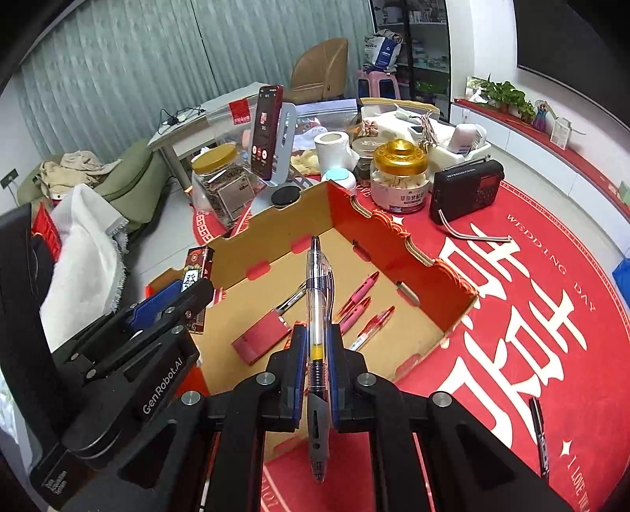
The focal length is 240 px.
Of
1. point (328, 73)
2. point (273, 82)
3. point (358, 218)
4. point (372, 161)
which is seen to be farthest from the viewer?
point (273, 82)

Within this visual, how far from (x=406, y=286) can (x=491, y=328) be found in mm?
127

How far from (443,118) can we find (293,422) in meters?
2.242

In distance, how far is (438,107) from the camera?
5.001 feet

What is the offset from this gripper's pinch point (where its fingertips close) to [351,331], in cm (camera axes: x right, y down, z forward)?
(3.8, 3.5, 14.3)

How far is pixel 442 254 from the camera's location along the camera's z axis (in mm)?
319

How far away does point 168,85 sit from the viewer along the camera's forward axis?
1241 mm

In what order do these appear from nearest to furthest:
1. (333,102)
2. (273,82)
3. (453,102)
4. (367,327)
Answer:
1. (367,327)
2. (333,102)
3. (453,102)
4. (273,82)

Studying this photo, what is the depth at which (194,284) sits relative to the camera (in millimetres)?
154

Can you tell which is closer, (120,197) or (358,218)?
(358,218)

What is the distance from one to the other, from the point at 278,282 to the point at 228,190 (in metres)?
0.272

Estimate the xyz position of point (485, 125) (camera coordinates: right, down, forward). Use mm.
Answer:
(1191, -1022, 1185)

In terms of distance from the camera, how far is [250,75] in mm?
1502

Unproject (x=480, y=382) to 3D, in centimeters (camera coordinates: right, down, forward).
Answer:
(18.1, 12.5, 20.4)

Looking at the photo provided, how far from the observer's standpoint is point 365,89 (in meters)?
1.746

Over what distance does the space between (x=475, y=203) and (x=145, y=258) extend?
1521 mm

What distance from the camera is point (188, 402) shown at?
0.201 feet

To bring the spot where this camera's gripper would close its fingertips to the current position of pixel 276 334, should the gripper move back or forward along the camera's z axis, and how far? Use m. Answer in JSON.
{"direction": "forward", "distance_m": 0.138}

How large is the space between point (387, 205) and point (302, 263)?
17.0 centimetres

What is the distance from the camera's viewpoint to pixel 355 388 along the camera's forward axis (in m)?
0.074

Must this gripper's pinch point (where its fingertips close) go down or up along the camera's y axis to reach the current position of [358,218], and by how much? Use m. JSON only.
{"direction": "up", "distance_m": 0.101}

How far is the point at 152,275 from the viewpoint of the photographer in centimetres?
106.3

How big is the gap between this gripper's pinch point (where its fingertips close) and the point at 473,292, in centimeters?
14.5

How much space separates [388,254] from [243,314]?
0.665 feet

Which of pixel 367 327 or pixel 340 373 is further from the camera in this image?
pixel 367 327

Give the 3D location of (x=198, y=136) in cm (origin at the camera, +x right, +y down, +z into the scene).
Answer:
(-61.4, -68.8, 101.0)
